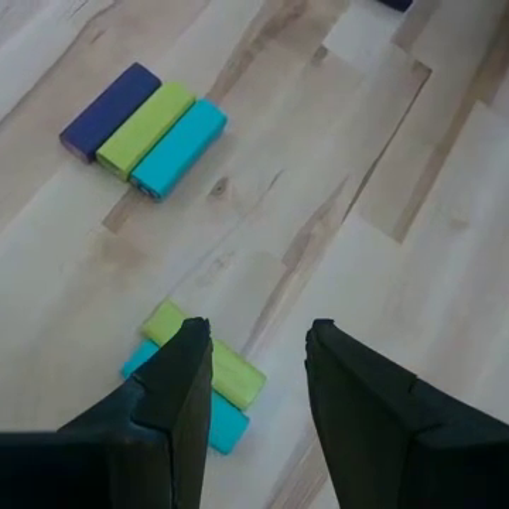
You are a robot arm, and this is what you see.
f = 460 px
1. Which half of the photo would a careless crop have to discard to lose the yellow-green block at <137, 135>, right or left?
Left
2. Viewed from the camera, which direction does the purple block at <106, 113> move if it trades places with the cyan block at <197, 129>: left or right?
Right
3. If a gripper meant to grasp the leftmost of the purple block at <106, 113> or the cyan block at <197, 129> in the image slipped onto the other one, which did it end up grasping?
The cyan block
